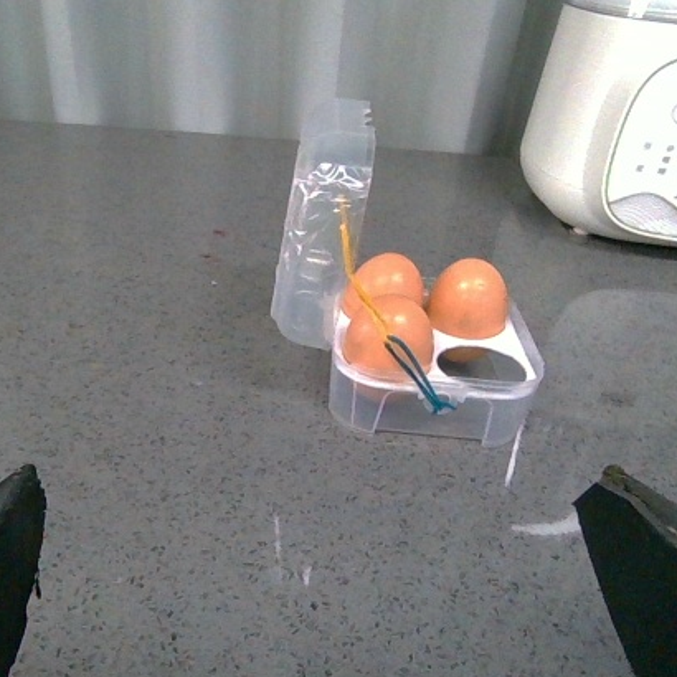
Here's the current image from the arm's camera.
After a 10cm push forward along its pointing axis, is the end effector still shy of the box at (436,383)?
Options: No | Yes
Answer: Yes
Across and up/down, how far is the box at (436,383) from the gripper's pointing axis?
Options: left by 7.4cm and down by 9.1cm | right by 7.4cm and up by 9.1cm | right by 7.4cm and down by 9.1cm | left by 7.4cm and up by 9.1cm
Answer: right by 7.4cm and down by 9.1cm
